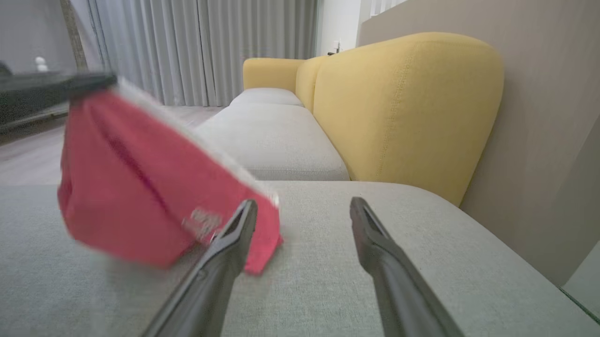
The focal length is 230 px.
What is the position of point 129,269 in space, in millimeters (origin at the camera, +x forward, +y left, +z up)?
(236, 178, -86)

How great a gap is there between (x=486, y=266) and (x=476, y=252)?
25mm

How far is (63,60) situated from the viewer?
2.446 metres

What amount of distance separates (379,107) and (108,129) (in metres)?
0.571

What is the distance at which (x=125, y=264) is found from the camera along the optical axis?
0.241 metres

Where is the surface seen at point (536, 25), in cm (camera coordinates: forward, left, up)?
(48.9, -53.8, 37.1)

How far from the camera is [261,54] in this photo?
3236 millimetres

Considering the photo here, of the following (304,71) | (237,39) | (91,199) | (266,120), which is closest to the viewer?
(91,199)

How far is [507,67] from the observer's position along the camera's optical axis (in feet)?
1.848

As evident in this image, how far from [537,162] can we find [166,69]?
3930 millimetres

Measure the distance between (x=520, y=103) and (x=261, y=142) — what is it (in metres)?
0.683

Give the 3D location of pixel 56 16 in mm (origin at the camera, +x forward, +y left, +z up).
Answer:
(2306, 2656, 1869)

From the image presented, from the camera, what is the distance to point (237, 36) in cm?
310.9

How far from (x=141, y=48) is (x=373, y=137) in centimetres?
377.6

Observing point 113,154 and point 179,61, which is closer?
point 113,154

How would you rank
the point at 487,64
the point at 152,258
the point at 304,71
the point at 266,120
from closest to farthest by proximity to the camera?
1. the point at 152,258
2. the point at 487,64
3. the point at 266,120
4. the point at 304,71

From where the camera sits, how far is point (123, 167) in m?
0.188

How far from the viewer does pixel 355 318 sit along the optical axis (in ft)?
0.698

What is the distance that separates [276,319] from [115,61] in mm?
4205

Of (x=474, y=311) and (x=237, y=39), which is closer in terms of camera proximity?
(x=474, y=311)

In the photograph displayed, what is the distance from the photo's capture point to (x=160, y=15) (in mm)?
2903

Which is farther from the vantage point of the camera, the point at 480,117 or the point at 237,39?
the point at 237,39

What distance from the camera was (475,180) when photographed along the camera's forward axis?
2.147 ft
